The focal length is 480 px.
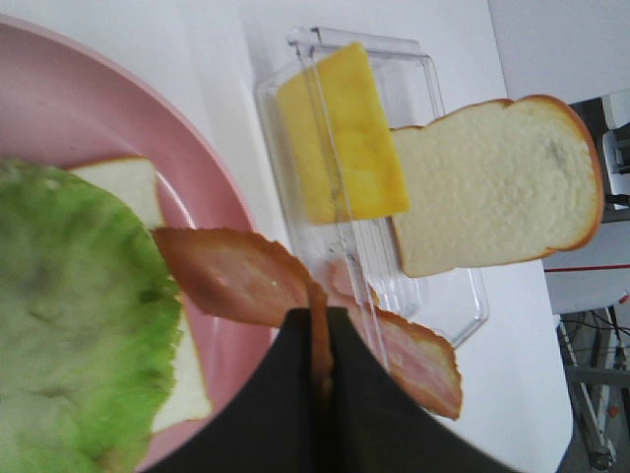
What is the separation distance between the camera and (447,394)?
0.225 m

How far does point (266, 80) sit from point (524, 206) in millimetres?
173

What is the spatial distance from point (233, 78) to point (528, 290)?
1.416 feet

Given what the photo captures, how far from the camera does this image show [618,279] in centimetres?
164.5

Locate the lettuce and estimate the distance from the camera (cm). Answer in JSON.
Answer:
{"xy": [69, 324], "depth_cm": 16.3}

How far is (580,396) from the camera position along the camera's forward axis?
9.648 feet

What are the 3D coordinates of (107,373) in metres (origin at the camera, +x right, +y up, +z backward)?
(-0.071, -0.055, -0.170)

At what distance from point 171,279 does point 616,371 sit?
10.080ft

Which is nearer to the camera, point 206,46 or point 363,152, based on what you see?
point 363,152

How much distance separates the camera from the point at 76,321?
164 millimetres

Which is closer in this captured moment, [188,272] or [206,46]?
[188,272]

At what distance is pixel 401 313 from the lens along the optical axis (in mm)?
355

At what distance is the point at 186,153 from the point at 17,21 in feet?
0.241

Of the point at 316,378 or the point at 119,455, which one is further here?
the point at 119,455

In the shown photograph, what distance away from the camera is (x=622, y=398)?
3423 mm

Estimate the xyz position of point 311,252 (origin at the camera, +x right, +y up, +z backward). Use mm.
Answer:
(-1, -22, -281)

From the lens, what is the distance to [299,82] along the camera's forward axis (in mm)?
251

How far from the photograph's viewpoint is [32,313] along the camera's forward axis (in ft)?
0.511

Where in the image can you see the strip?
(236, 280)
